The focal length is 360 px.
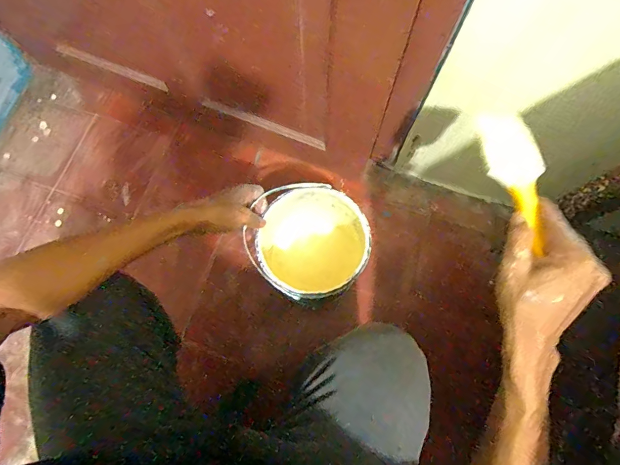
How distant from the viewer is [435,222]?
0.766 meters

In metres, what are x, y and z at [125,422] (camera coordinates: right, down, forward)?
(-0.220, 0.228, 0.434)

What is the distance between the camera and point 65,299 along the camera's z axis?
0.395 metres

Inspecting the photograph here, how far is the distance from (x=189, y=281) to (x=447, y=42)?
0.468 m

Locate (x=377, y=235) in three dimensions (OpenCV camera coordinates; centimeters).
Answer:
(14.2, 0.7, 77.1)

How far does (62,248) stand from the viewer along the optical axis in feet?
1.270

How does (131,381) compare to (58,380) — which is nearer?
(58,380)

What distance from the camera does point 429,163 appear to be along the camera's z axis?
73.6 centimetres

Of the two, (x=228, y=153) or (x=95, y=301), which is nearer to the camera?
(x=95, y=301)

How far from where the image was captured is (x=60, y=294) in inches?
15.37

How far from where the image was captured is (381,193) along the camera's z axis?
77.6cm

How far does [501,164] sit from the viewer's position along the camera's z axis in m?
0.397

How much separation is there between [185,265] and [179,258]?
1.4 centimetres

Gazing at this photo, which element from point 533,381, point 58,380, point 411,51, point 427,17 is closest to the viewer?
point 533,381

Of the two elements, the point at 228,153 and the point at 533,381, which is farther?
the point at 228,153

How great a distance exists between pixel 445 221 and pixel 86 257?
25.32 inches

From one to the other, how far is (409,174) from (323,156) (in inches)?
7.33

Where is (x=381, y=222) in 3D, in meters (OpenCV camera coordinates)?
(0.152, -0.022, 0.774)

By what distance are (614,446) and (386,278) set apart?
0.436 meters

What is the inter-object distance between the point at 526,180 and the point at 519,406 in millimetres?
227

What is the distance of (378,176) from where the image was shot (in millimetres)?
773

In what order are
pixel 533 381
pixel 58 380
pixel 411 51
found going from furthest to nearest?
pixel 411 51, pixel 58 380, pixel 533 381

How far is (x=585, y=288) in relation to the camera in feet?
1.032
